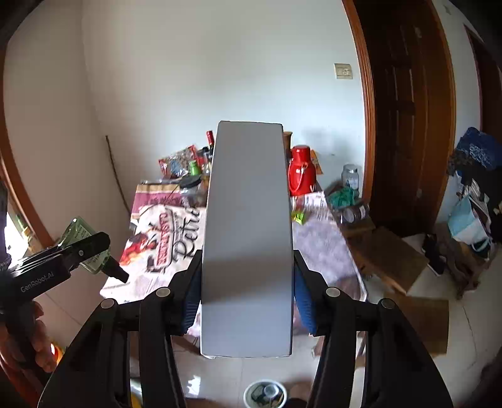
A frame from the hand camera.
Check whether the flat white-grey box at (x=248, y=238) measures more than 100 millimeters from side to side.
no
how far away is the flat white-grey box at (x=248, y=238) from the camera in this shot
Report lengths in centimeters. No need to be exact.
10 centimeters
